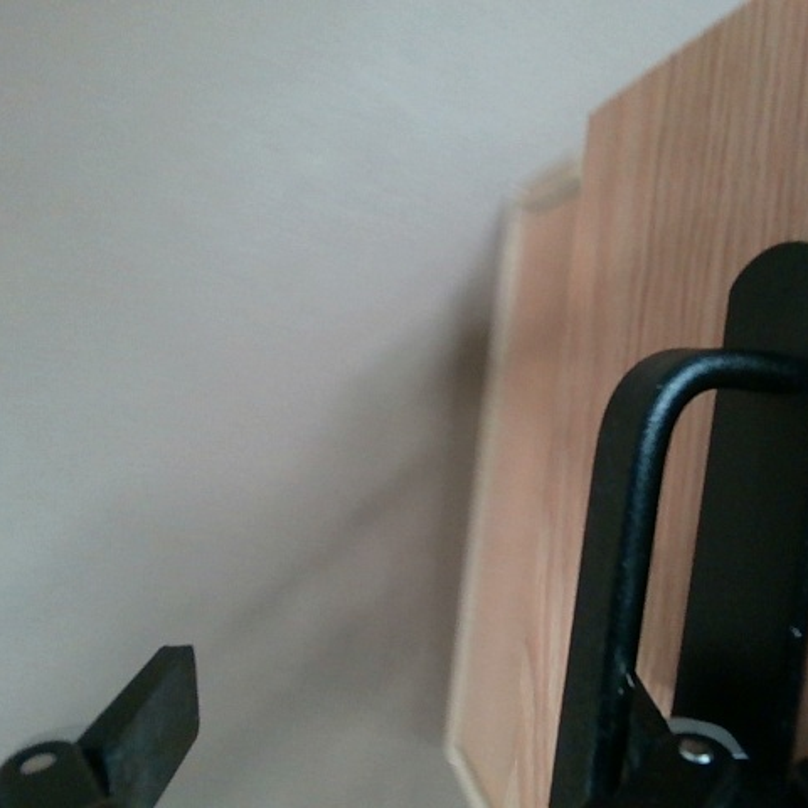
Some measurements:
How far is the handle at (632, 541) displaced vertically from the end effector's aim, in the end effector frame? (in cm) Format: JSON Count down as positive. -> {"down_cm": -3.9}
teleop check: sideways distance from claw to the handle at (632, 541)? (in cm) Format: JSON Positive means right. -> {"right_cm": 4.6}
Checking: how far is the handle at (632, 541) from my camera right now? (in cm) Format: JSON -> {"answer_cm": 11.1}
